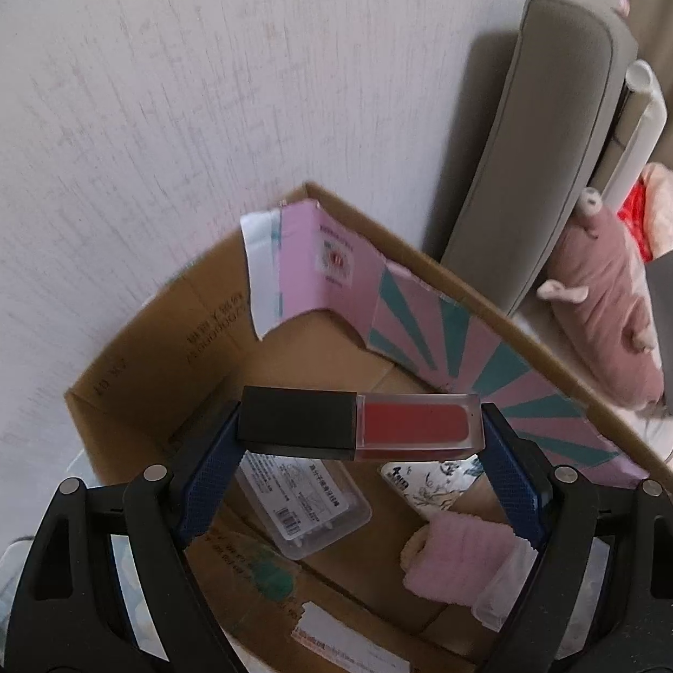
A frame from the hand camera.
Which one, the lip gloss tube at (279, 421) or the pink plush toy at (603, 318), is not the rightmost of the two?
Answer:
The lip gloss tube.
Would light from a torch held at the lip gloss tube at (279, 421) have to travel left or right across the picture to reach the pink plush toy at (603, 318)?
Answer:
Right.
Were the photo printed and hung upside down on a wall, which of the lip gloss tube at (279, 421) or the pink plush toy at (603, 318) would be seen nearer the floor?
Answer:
The pink plush toy.
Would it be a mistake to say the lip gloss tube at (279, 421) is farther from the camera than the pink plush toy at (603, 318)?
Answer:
Yes.
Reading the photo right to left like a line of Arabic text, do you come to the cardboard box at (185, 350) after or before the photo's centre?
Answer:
After.
